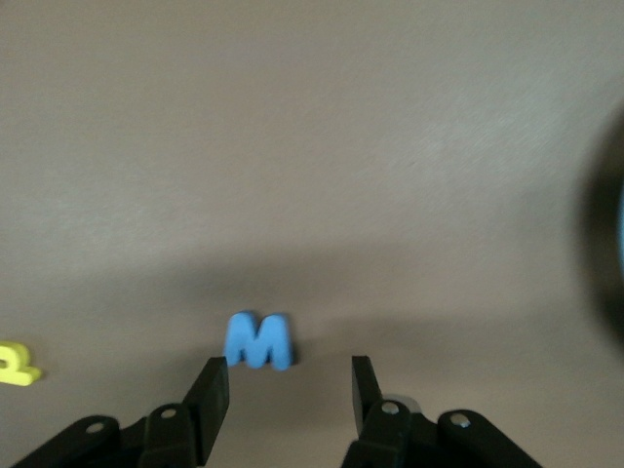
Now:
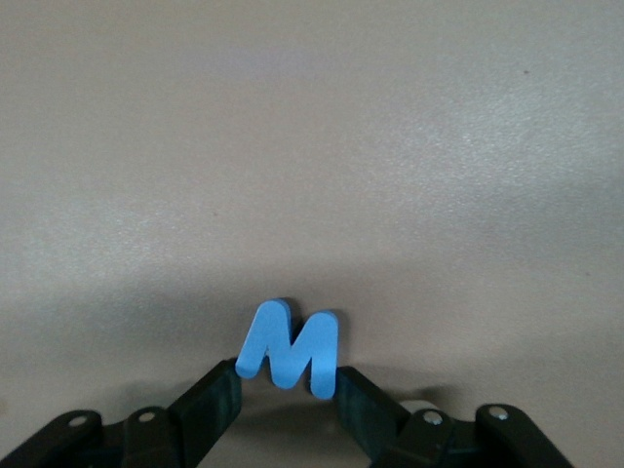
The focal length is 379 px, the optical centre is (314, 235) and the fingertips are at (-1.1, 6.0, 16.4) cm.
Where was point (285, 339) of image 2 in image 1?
[251, 337]
